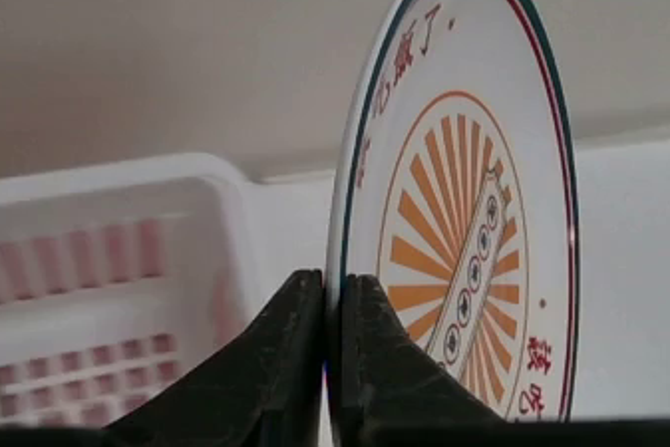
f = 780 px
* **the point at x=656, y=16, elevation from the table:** 0.164 m.
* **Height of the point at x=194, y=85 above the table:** 0.120 m.
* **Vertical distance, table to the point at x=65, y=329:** 0.017 m.
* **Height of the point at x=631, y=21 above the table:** 0.161 m.
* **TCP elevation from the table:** 0.401 m.
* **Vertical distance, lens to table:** 0.537 m.
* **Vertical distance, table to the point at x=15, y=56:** 0.162 m.
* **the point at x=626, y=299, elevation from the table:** 0.000 m.
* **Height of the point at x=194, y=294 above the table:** 0.036 m.
